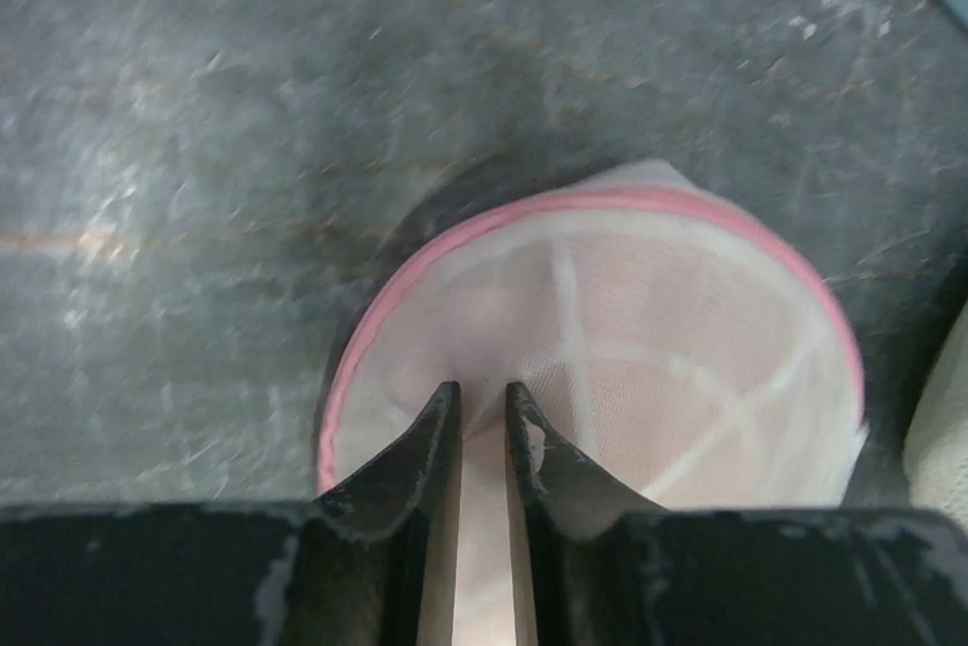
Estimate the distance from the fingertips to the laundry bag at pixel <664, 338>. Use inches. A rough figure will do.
about 2 in
